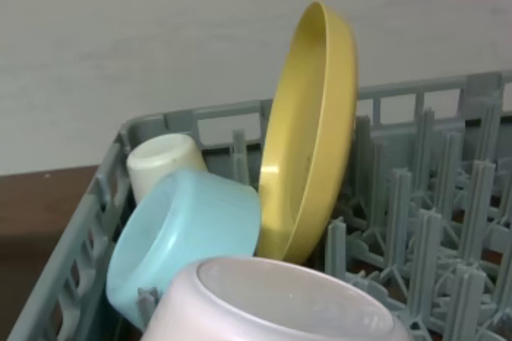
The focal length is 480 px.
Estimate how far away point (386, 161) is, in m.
0.461
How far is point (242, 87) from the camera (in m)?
0.578
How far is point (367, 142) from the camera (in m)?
0.443
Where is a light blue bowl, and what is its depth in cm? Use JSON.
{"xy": [193, 223], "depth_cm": 26.0}
